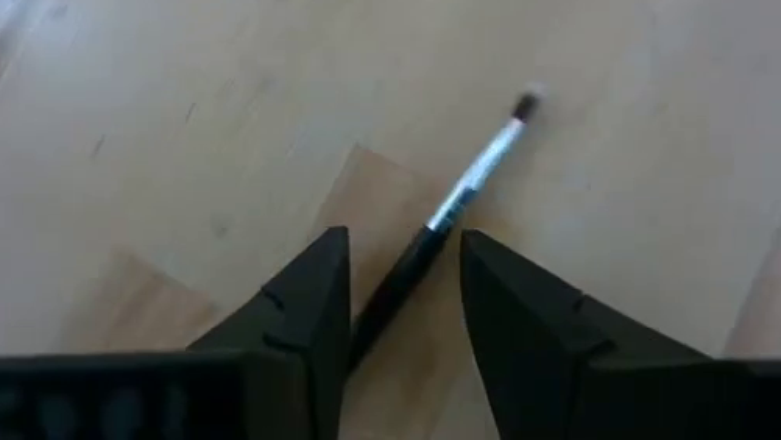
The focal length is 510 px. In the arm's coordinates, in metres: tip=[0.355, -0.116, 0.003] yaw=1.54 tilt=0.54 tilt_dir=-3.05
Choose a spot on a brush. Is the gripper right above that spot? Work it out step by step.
Brush: at (462, 198)
Where the gripper would land: (411, 251)
Gap right in the picture ≈ 0.012 m
Gap up in the picture ≈ 0.010 m
Picture right, in the arm's axes = (cos(yaw), sin(yaw)) = (cos(1.54), sin(1.54)) = (0.031, 1.000)
Picture up, in the arm's axes = (-sin(yaw), cos(yaw)) = (-1.000, 0.031)
Move = gap right · picture right + gap up · picture up = 0.012 · (0.031, 1.000) + 0.010 · (-1.000, 0.031) = (-0.010, 0.012) m
New position = tip + move = (0.355, -0.116) + (-0.010, 0.012) = (0.345, -0.104) m
Distance to move = √((-0.010)² + 0.012²) = 0.016 m
Lined up (within 0.02 m)? 0.016 < 0.02, so yes
